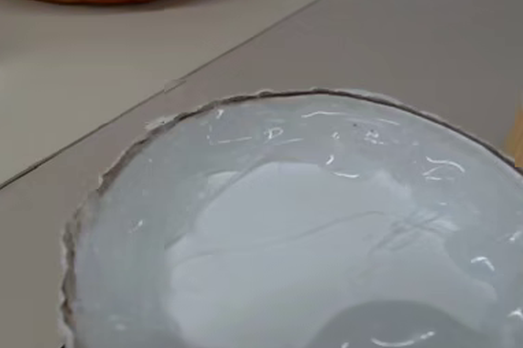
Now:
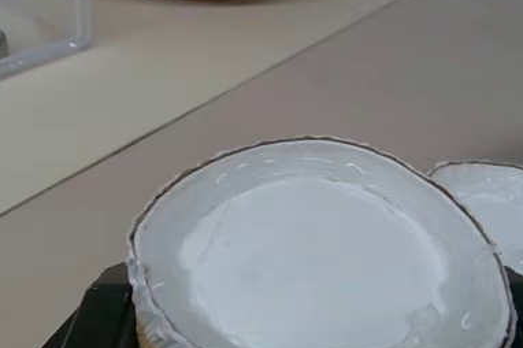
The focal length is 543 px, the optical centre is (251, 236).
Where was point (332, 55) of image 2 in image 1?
[255, 57]
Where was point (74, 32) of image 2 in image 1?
out of view
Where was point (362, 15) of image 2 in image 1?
[290, 12]
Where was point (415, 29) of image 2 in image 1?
[347, 22]
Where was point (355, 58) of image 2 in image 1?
[280, 58]
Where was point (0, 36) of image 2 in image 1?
out of view
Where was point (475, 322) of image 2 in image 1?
moved
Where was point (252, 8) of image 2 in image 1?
[171, 12]
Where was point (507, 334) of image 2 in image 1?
on the gripper
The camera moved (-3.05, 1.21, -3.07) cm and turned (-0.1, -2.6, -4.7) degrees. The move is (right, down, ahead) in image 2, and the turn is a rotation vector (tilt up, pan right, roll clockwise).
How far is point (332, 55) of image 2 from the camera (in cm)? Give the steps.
Match in image 1: (255, 57)
Lens distortion: small
Without the rotation = (255, 57) rotated by (0.1, 2.6, 4.7) degrees = (294, 58)
Disparity in x = 294 − 332 = -38 px
Pixels from centre = 294 − 251 = 43 px
Depth = (focal length × move right − pixels from centre × move ahead) ÷ disparity = (543 × (-3.05) − 43 × (-3.07)) ÷ (-38) = (-1656.15 − (-132.01)) ÷ (-38) = -1524.14 ÷ (-38) = 40.1 cm
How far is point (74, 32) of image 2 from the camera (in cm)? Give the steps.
Match in image 1: out of view, so can't triangulate
Depth by eye ≈ 35.7 cm
